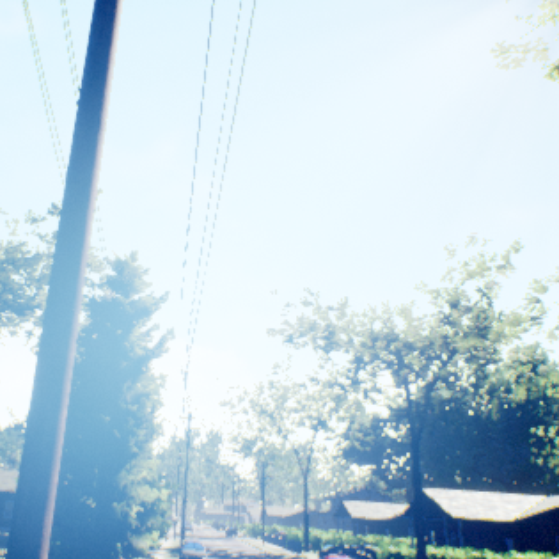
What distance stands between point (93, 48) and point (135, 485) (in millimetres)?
24524

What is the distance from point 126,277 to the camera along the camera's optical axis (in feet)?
97.6

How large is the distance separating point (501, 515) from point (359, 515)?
37.7 m

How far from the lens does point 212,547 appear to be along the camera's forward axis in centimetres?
6366

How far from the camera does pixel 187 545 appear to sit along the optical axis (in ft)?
132

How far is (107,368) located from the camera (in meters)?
26.3

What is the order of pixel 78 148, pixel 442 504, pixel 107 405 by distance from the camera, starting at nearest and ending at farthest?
1. pixel 78 148
2. pixel 107 405
3. pixel 442 504

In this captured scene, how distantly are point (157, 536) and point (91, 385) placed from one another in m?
8.14

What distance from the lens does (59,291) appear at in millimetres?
3196

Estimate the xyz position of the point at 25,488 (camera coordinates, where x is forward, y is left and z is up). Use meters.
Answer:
(2.76, 1.34, -1.10)

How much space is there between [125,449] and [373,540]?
184 feet

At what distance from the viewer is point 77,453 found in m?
24.9

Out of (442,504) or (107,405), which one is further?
(442,504)

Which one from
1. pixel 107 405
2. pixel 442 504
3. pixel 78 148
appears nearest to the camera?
pixel 78 148

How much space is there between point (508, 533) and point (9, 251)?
4317cm

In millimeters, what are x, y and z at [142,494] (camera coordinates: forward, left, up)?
(24709, 6350, -9753)

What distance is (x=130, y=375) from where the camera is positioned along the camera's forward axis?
27747 millimetres

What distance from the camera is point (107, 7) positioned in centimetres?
408

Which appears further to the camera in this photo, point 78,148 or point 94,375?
point 94,375

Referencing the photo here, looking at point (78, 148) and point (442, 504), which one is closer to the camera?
point (78, 148)

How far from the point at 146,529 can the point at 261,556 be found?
33850 millimetres

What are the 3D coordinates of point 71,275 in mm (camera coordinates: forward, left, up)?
(3260, 1271, 18)

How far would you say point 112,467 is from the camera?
2527 centimetres
